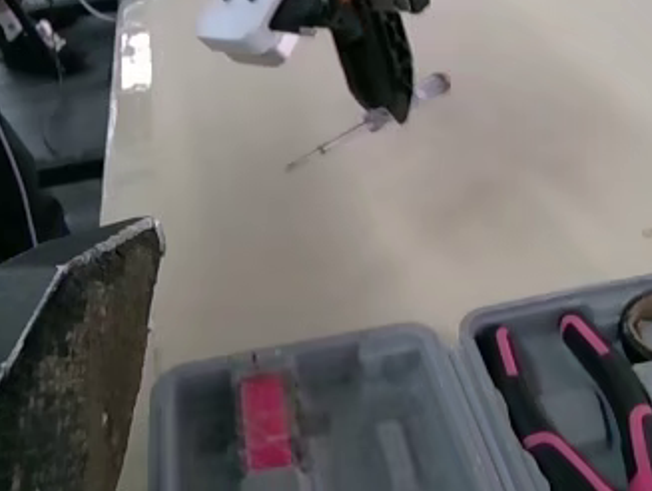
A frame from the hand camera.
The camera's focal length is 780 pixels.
Prompt: How much deeper does the spot at pixel (335,242) sit in the image than the spot at pixel (94,314)? A rough figure will do.
Response: 334 mm.

Prompt: What's the camera's distance to the spot at pixel (573,198)? A rough figure will do.
Response: It's about 429 mm away.

Prompt: What's the camera depth reading for the spot at pixel (635,458)? A rough figure will do.
Response: 269 mm, roughly.

Prompt: Tell me which of the spot at pixel (463,420) and the spot at pixel (84,394) is more distant from the lens.
Response: Looks like the spot at pixel (463,420).

Prompt: Where along the depth axis is the spot at pixel (176,212), counting from the camera? A rough figure will do.
Response: The spot at pixel (176,212) sits about 451 mm away.

